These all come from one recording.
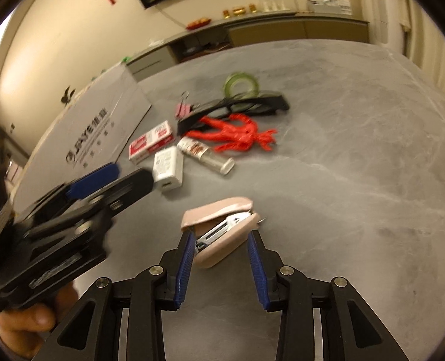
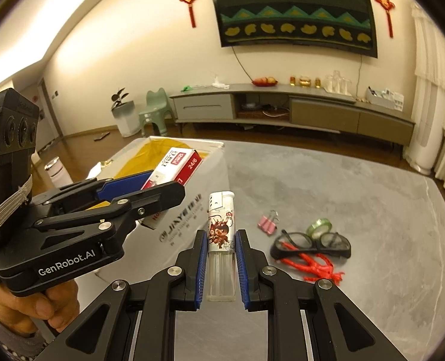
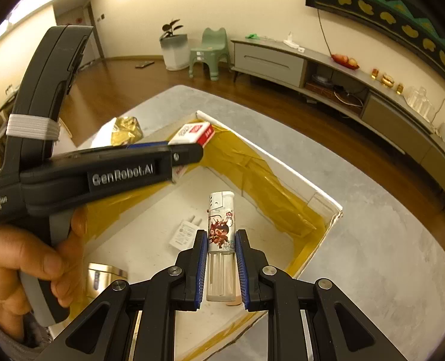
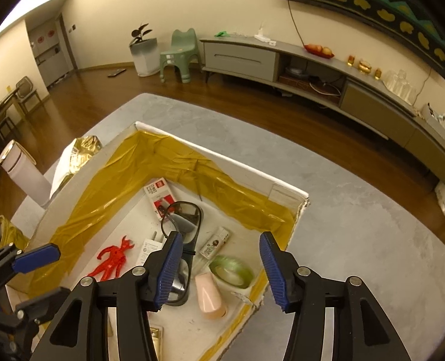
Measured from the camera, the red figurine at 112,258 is 20.6 centimeters away.
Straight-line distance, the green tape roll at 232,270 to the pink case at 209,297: 3.8 centimeters.
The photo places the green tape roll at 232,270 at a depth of 17.6 centimeters.
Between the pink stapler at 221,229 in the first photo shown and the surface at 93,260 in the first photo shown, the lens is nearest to the surface at 93,260 in the first photo shown.
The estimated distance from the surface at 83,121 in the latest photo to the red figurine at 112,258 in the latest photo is 183.1 centimeters.
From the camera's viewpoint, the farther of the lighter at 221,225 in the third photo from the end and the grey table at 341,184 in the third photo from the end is the grey table.
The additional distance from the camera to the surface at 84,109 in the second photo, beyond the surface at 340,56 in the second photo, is 160.5 centimeters.
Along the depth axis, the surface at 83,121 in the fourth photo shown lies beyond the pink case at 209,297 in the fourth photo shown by 121.4 centimeters.
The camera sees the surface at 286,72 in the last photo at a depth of 115.4 centimeters.
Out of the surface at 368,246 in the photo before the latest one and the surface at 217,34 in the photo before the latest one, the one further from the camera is the surface at 217,34 in the photo before the latest one.
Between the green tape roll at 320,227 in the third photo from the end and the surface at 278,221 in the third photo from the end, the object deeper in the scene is the surface at 278,221 in the third photo from the end.
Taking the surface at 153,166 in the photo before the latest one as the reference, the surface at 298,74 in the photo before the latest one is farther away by 99.2 centimeters.
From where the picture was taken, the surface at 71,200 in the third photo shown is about 5.8 centimeters away.
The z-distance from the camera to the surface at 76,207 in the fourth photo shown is 17.1 centimeters.
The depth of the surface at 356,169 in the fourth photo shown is 90.1 centimeters.
